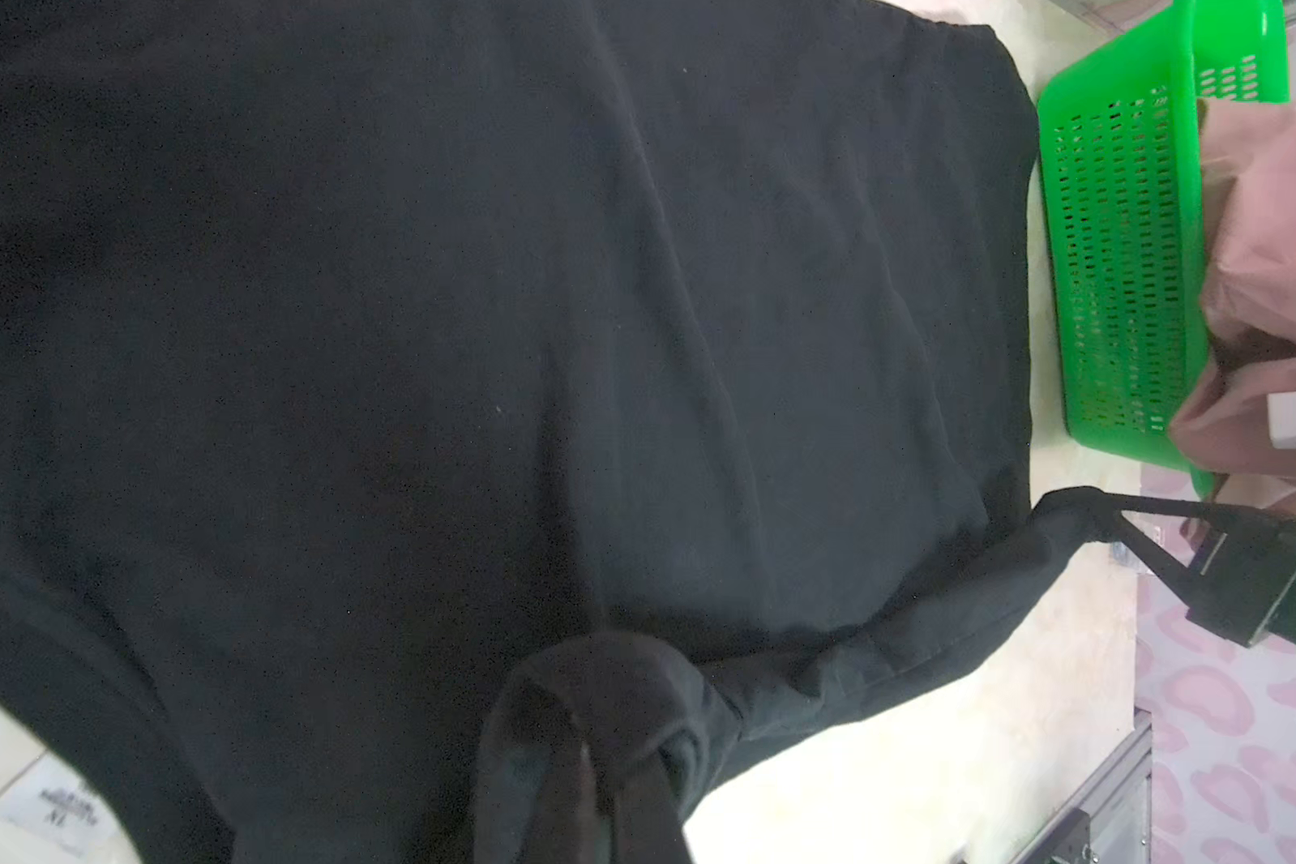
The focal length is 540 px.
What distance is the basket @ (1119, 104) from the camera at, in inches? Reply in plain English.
The basket @ (1119, 104) appears at a camera distance of 15.4 in.
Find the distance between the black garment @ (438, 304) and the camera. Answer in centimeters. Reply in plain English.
Along the camera's viewing axis, the black garment @ (438, 304) is 20.7 cm out.
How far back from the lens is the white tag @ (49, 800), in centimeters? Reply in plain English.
The camera sees the white tag @ (49, 800) at a depth of 16.0 cm.
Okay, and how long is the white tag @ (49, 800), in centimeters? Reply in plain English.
Based on the photo, the length of the white tag @ (49, 800) is estimated at 3.0 cm.
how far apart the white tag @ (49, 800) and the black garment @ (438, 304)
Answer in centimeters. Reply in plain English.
The white tag @ (49, 800) and the black garment @ (438, 304) are 18.3 cm apart.
